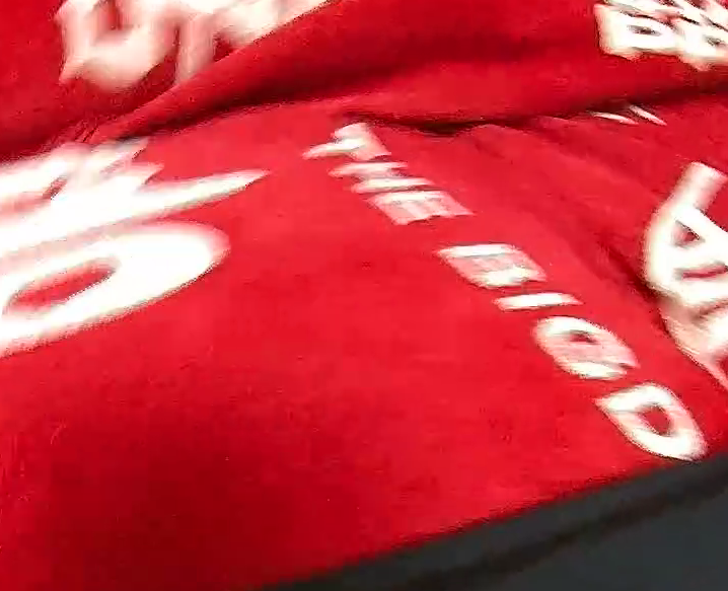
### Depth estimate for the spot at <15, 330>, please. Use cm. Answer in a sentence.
Seen from the camera, the spot at <15, 330> lies at a depth of 21.5 centimeters.

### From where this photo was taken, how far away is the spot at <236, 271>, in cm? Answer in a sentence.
The spot at <236, 271> is at a depth of 24.6 centimeters.

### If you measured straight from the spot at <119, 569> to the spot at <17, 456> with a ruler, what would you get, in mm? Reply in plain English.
Straight-line distance, the spot at <119, 569> to the spot at <17, 456>: 55 millimeters.

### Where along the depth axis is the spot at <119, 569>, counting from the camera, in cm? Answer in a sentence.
The spot at <119, 569> sits 14.8 centimeters from the camera.

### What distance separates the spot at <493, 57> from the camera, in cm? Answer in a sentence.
The distance between the lens and the spot at <493, 57> is 37.2 centimeters.

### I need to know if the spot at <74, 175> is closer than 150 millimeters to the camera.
No

